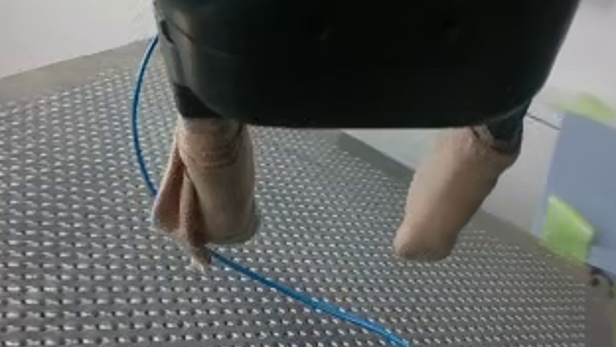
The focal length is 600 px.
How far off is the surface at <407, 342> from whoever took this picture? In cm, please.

approx. 61.1 centimetres

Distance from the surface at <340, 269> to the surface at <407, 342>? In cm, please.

approx. 11.2 centimetres

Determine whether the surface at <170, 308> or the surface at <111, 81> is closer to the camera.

the surface at <170, 308>

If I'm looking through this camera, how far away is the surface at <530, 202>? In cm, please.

approx. 133.7 centimetres

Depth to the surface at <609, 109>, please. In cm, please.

approx. 131.0 centimetres

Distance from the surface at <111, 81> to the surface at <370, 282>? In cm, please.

approx. 45.6 centimetres

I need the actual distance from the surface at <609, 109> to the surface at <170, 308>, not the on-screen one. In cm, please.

approx. 112.2 centimetres

